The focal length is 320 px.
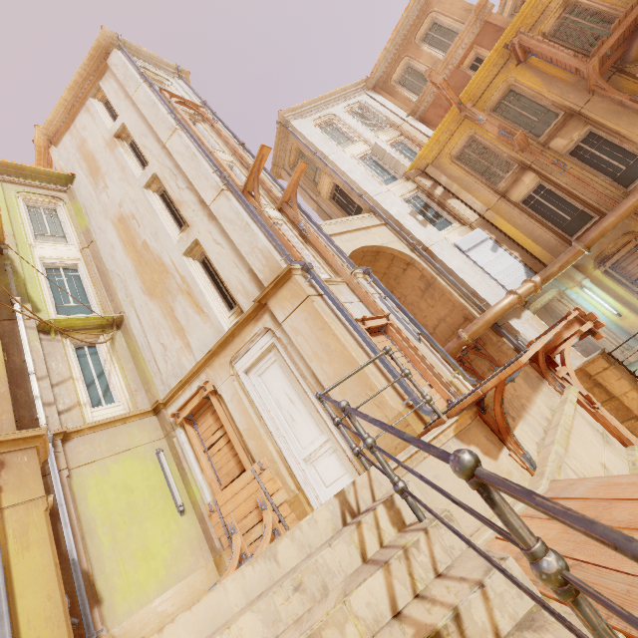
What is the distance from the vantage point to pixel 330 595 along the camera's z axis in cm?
217

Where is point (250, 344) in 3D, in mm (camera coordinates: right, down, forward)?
(-1756, 654, 8203)

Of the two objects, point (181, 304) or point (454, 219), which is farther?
point (454, 219)

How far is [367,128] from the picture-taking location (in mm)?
18703

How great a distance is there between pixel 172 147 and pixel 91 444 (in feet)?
31.7

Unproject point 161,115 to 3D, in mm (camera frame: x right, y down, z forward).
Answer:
(-5787, -7514, 11758)

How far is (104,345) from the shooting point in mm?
10164

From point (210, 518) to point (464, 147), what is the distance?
58.6 feet

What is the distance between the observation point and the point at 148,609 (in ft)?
20.6

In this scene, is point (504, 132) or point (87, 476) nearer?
point (87, 476)

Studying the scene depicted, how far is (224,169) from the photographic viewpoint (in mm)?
10875

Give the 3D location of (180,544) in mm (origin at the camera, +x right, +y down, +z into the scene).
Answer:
(-3153, 5157, 7285)

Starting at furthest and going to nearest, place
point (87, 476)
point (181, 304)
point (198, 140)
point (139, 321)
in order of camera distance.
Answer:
point (198, 140) > point (139, 321) > point (181, 304) > point (87, 476)

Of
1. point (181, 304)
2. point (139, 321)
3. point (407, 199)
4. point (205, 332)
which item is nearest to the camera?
point (205, 332)

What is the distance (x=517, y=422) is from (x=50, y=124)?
22.1 meters

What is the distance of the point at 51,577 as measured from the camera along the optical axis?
12.3 ft

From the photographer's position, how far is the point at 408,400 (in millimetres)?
6238

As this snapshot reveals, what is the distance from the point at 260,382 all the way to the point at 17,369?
20.2ft

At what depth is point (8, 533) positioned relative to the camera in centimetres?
377

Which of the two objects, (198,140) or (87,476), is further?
(198,140)

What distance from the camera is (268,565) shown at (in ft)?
9.01

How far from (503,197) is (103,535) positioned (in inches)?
704

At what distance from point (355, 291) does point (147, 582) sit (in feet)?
27.3
